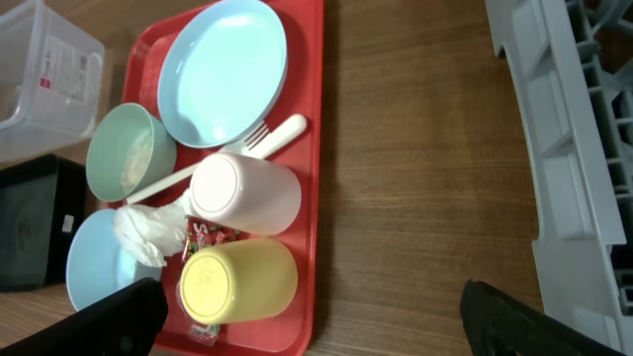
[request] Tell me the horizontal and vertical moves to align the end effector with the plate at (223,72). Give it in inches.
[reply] 4.4 inches to the left and 1.0 inches up
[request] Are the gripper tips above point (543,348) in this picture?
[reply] Yes
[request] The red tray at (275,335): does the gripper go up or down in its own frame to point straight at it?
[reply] Down
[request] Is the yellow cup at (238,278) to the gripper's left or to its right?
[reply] Left
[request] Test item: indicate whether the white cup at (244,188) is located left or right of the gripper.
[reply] Left
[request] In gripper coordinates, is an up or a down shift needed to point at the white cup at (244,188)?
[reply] Down
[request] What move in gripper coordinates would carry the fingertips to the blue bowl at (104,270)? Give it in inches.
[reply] 10.2 inches to the left, 7.7 inches down and 9.2 inches forward
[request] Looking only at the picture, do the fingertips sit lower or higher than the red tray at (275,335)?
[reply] Higher
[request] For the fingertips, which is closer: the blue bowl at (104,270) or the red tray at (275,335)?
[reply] The red tray
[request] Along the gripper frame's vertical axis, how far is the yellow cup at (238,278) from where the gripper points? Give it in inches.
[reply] 3.7 inches down
